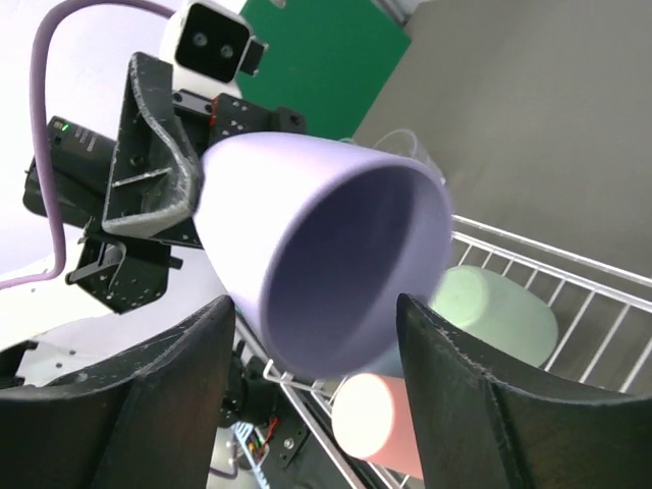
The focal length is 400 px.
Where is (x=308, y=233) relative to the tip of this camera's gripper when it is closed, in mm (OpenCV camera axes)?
(-4, -26, 23)

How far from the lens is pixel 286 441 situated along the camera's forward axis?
563 mm

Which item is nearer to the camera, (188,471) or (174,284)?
(188,471)

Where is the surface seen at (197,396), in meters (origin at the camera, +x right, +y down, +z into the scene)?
(-0.033, 0.039, 0.103)

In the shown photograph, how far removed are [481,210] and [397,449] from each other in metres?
0.326

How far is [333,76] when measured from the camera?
0.732 metres

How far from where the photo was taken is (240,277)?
0.117m

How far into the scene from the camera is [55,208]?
26.8 cm

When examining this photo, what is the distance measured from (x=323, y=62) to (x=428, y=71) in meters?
0.187

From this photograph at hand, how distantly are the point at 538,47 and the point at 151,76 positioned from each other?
0.544 m

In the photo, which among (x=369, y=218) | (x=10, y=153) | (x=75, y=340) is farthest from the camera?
(x=75, y=340)

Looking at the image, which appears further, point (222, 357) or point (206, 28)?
point (206, 28)

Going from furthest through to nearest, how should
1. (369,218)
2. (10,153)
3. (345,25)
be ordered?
1. (345,25)
2. (10,153)
3. (369,218)

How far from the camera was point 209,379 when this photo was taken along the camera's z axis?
0.113m

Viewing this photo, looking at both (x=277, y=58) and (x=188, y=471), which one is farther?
(x=277, y=58)

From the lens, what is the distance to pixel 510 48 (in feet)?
1.904

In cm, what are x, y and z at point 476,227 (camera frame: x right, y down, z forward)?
(18.7, -2.5, 49.5)

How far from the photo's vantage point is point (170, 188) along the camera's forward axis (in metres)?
0.173

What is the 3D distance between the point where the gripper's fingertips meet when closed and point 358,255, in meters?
0.031

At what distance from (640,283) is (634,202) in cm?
8.4

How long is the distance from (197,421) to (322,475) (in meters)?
0.465

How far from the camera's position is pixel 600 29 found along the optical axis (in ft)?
1.603

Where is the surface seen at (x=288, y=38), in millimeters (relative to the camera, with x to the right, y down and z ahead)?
(-64, -360, 681)

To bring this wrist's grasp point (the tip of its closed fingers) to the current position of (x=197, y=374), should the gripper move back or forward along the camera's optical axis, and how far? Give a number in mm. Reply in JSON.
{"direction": "back", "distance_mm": 46}

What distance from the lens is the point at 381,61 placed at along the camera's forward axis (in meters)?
0.760

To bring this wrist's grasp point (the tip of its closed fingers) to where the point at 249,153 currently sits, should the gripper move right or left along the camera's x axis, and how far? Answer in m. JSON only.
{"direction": "left", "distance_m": 0.025}

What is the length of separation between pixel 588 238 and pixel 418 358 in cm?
37.1
